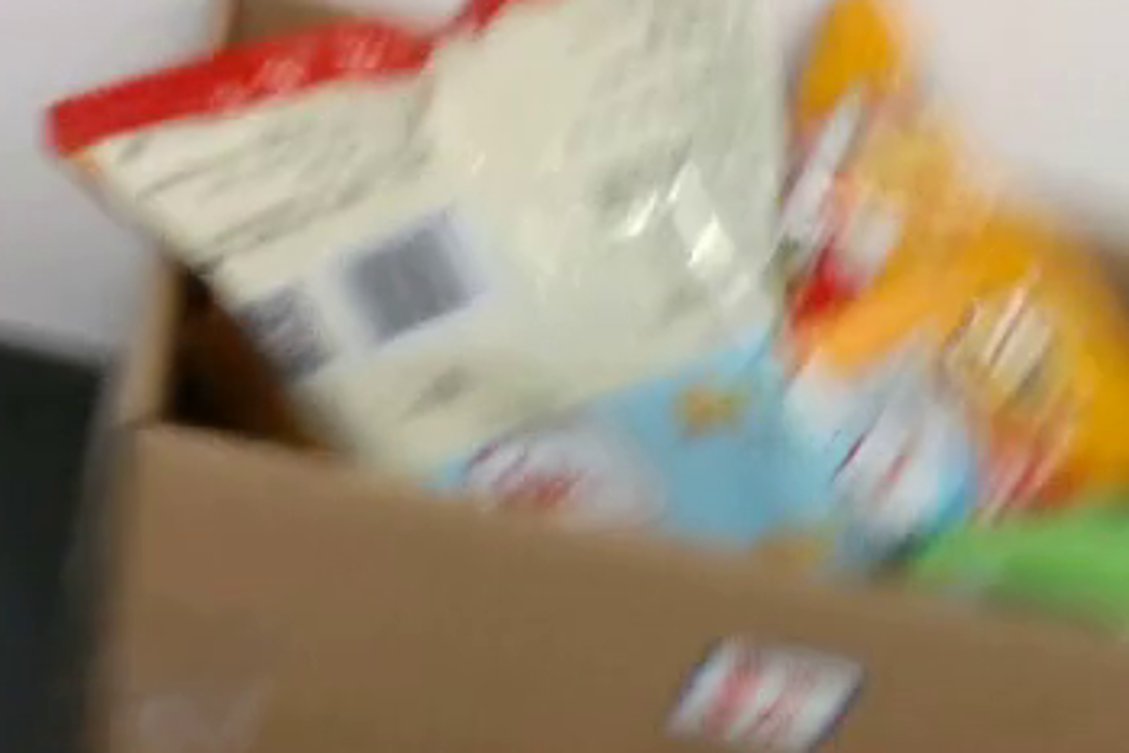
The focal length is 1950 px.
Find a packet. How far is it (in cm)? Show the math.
Location: (493, 218)
Edge pixels: (412, 29), (558, 409)
Apparent size = sqrt((558 - 412)**2 + (409 - 29)**2) = 407 px
Actual size ~ 8.1 cm
Distance from the camera = focal length * actual size / apparent size = 1950 * 8.1 / 407 = 38.8 cm
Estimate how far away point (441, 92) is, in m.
0.394
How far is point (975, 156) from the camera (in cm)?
58.6
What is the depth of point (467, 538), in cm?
38.5
